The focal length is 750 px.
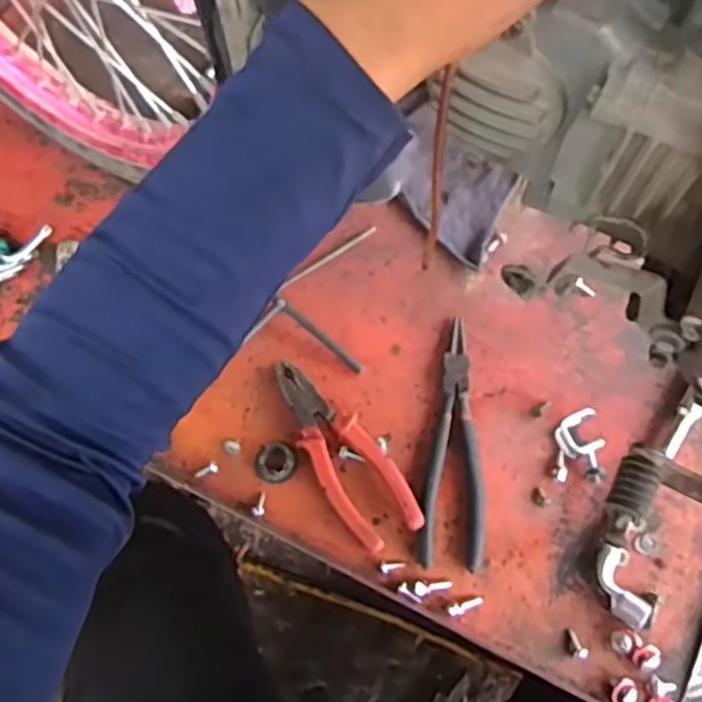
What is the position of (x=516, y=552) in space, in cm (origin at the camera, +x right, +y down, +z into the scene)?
(13.0, 15.9, 58.9)

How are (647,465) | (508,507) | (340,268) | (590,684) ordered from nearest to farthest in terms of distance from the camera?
(647,465), (590,684), (508,507), (340,268)

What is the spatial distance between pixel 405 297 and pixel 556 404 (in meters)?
0.166

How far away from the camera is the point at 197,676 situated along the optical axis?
68.2 centimetres

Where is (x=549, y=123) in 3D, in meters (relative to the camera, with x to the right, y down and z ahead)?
(0.094, -0.108, 0.355)

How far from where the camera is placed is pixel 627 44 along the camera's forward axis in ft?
1.037

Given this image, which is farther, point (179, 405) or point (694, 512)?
point (694, 512)

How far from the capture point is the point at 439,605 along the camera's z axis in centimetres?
57.0

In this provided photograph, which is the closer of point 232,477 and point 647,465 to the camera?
point 647,465

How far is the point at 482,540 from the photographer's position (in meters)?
0.590

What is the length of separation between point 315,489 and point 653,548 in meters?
0.272

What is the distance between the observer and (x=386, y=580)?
0.579 meters

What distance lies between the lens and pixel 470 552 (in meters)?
0.583

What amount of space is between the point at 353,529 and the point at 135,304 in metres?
0.329

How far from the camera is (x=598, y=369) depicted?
0.644m

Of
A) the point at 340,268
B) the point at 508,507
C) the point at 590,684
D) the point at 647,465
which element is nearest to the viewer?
the point at 647,465

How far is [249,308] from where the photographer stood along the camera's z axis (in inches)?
13.51

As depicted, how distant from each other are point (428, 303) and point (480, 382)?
0.294ft

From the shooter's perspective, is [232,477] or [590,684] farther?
[232,477]

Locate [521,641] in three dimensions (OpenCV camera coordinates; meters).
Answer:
(0.128, 0.217, 0.560)

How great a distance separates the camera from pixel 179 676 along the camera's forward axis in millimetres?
682

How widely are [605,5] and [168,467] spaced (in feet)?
1.554

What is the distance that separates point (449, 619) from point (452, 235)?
13.40 inches
